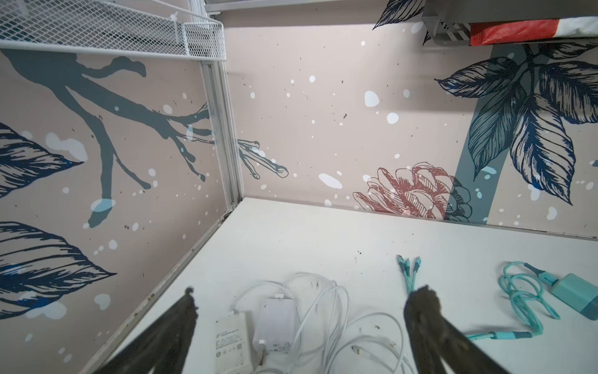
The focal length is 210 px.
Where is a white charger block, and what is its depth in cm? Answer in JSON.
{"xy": [277, 323], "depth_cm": 26.6}
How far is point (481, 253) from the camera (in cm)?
39.0
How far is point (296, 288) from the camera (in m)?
0.337
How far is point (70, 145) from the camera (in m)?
0.261
